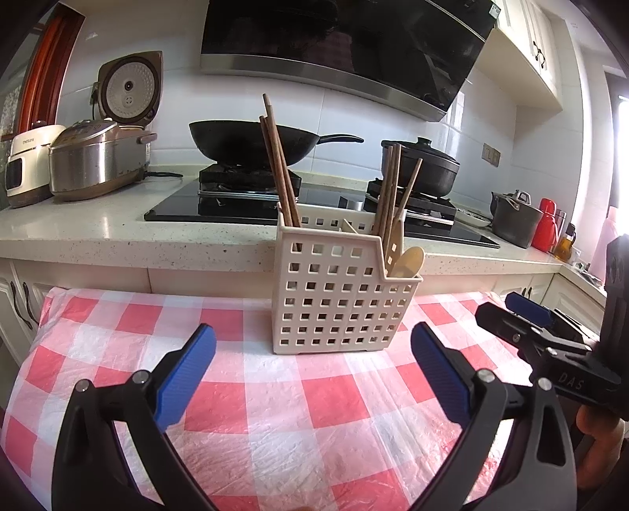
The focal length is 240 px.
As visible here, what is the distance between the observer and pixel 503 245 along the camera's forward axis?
57.9 centimetres

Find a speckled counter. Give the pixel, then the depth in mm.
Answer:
(118, 240), 229 mm

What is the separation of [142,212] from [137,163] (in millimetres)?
313

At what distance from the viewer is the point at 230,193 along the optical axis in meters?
0.451

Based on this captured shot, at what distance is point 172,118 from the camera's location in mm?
630

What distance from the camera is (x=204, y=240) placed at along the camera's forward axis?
0.265 meters

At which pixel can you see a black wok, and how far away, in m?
(252, 142), 0.395 m

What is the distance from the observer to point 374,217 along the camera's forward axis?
0.280m

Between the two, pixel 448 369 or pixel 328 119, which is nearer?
pixel 448 369

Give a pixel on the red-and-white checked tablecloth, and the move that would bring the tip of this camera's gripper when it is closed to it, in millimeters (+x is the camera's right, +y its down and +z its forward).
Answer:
(275,413), offset (-33, 103, 53)

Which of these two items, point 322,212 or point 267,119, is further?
point 322,212

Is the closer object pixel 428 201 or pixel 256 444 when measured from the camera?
pixel 256 444

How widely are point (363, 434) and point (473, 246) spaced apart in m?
0.471

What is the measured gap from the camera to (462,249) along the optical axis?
0.420 meters

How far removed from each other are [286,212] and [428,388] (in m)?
0.246

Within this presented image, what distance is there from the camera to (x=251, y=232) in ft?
1.025

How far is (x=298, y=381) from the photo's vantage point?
0.730 ft

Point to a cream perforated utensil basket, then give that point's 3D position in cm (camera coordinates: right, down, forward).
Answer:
[342,299], at (2.8, 3.8, 22.7)

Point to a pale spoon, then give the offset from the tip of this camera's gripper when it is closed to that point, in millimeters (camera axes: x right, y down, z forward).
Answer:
[409,261], offset (102, -32, 111)

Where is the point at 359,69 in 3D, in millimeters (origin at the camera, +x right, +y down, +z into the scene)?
(149, -614, 595)

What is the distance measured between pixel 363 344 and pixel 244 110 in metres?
0.796

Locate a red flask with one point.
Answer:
[545, 232]

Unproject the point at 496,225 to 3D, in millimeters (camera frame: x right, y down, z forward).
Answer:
(689, -128, 712)
